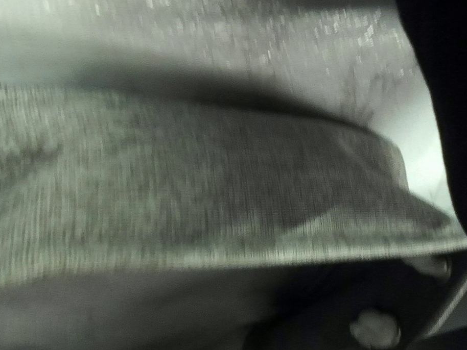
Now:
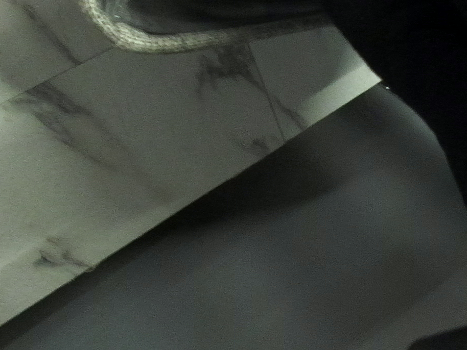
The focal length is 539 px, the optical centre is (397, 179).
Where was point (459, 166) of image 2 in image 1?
moved
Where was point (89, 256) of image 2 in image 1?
out of view
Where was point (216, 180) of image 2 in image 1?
out of view
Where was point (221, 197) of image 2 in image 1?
out of view
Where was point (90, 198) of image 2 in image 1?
out of view
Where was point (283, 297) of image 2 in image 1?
out of view
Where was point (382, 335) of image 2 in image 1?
out of view
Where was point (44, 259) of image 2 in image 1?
out of view
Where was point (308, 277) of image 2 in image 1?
out of view
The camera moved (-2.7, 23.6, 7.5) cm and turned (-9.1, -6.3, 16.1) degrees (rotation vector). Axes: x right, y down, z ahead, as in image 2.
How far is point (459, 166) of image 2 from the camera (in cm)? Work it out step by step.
In image 1: it moved, so can't triangulate
Estimated depth ~ 15.1 cm
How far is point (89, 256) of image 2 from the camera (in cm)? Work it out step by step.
In image 1: out of view, so can't triangulate
Estimated depth ~ 40.9 cm
